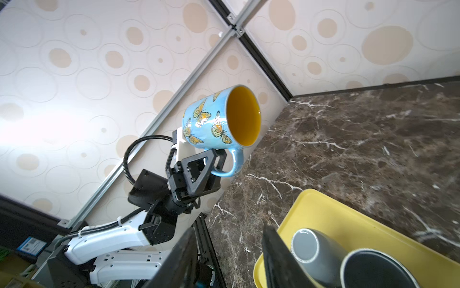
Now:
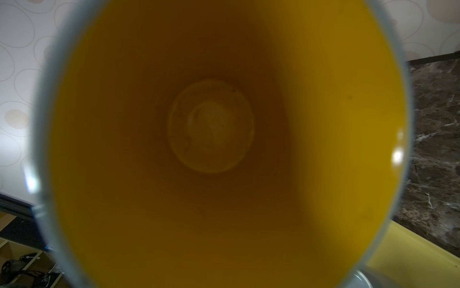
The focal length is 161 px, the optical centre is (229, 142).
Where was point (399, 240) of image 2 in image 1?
[342, 215]
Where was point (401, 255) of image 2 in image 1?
[343, 226]
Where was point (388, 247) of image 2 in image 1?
[335, 221]
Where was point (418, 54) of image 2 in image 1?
[361, 84]
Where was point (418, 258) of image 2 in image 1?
[353, 226]
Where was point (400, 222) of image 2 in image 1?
[344, 202]
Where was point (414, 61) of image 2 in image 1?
[358, 89]
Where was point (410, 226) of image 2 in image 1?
[350, 205]
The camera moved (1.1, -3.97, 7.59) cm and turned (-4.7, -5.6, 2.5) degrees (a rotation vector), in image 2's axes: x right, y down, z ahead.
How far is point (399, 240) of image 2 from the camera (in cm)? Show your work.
Match in image 1: (342, 215)
Lens distortion: small, but non-square pixels can throw off triangulation
Depth ≈ 26.3 cm
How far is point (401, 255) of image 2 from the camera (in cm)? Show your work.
Match in image 1: (343, 226)
Lens distortion: small, but non-square pixels can throw off triangulation
Depth ≈ 25.3 cm
